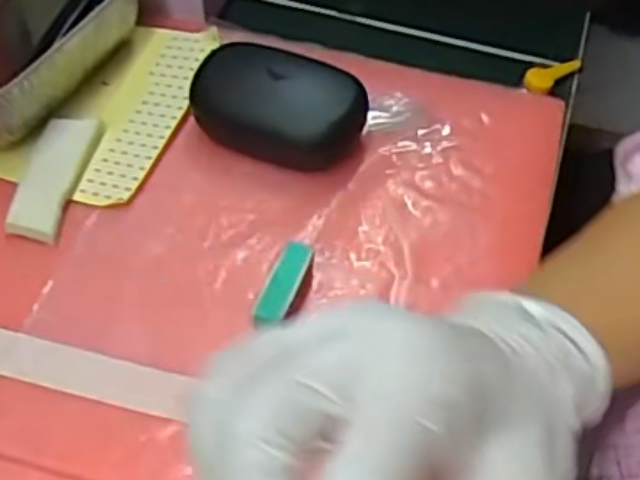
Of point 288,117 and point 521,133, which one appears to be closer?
point 288,117

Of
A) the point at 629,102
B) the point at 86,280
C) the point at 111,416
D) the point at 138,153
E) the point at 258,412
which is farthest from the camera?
the point at 629,102

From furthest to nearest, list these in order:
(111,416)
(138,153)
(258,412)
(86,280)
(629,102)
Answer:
(629,102) > (138,153) > (86,280) > (111,416) > (258,412)

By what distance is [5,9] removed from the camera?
15.01 inches

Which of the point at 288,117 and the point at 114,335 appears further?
the point at 288,117

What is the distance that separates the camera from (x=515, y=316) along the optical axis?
259 millimetres

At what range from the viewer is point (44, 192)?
38.3 centimetres

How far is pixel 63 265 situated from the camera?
0.371 meters

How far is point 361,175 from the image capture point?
0.402 meters

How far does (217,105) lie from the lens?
15.78 inches

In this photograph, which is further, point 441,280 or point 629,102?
point 629,102

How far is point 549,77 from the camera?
1.481 feet

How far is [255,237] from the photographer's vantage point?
0.382 metres

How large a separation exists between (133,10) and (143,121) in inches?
2.41

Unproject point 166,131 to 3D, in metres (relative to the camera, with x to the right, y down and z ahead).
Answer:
(-0.076, -0.054, 0.412)

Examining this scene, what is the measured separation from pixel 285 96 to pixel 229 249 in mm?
78

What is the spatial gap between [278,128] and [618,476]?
0.211m

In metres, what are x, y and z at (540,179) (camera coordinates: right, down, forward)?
(0.112, -0.031, 0.414)

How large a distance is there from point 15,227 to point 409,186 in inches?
7.22

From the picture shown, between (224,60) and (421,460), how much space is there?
0.889 ft

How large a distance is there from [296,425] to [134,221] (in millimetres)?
219

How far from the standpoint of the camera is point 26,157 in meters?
0.403

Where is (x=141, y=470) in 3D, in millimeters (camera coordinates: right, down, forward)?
(-68, 88, 317)
